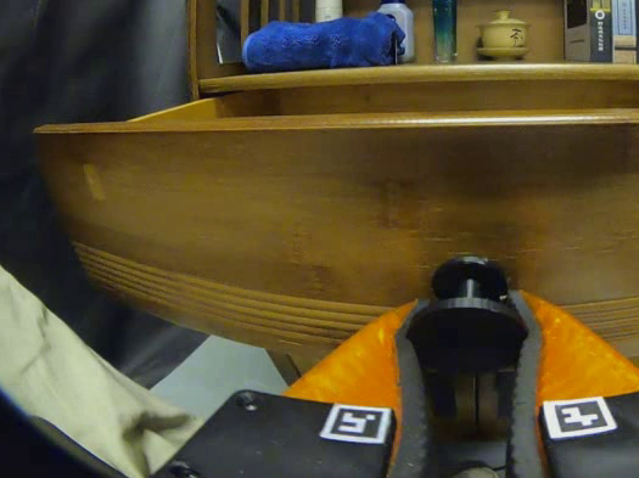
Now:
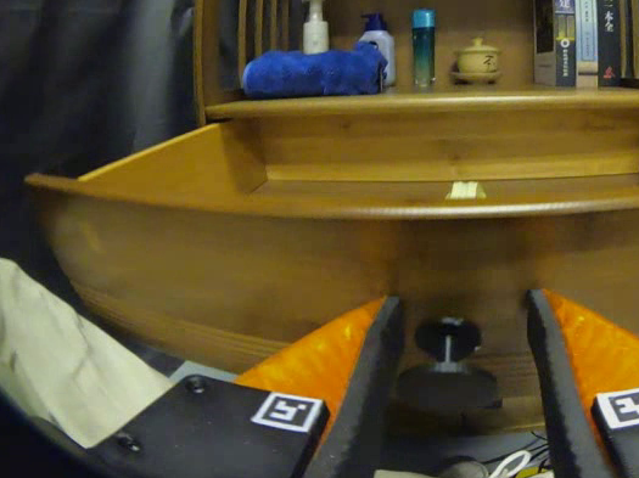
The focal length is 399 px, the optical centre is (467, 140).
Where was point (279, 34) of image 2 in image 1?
[289, 11]
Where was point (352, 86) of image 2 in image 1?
[362, 57]
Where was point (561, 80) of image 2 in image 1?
[596, 56]
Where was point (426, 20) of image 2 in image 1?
out of view
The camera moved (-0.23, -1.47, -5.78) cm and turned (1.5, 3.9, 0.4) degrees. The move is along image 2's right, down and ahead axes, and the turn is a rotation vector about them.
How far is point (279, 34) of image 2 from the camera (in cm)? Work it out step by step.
In image 1: (289, 11)
Lens distortion: too large to triangulate
Estimated depth ≈ 57.4 cm
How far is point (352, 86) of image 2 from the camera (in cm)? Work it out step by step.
In image 1: (362, 57)
Lens distortion: too large to triangulate
Estimated depth ≈ 46.3 cm
